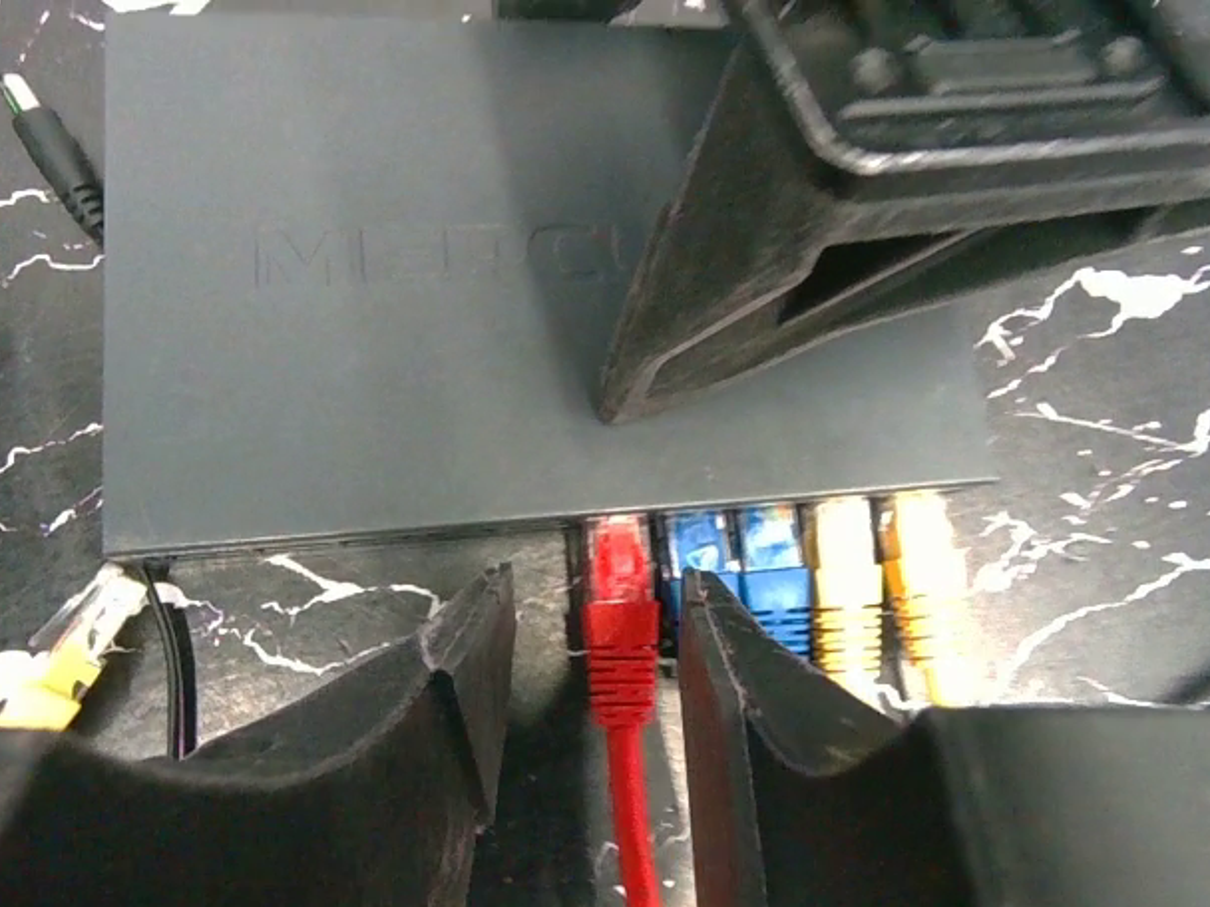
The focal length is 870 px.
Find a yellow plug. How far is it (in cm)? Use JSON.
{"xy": [840, 518], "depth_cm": 16.8}
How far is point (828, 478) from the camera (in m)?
0.16
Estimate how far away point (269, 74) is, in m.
0.16
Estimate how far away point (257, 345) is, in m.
0.15
